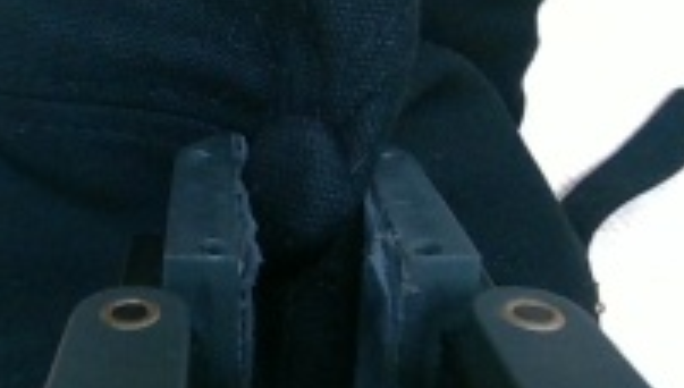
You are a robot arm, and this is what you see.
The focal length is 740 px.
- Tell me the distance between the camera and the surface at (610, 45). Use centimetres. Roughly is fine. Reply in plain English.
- In this image, the depth of the surface at (610, 45) is roughly 23 cm.
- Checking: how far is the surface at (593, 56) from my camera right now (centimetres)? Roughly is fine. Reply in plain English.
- In camera coordinates, the surface at (593, 56) has a depth of 23 cm.
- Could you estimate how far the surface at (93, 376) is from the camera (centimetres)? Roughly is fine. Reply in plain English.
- Seen from the camera, the surface at (93, 376) lies at a depth of 6 cm.
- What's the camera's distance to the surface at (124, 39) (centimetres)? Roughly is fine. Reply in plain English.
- The surface at (124, 39) appears at a camera distance of 10 cm.
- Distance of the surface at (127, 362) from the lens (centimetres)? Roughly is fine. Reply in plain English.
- The distance from the camera to the surface at (127, 362) is 6 cm.
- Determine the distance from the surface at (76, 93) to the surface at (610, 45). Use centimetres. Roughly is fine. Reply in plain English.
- The vector from the surface at (76, 93) to the surface at (610, 45) has a length of 17 cm.
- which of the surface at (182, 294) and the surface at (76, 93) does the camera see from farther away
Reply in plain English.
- Measured from the camera, the farther of the surface at (182, 294) and the surface at (76, 93) is the surface at (76, 93).
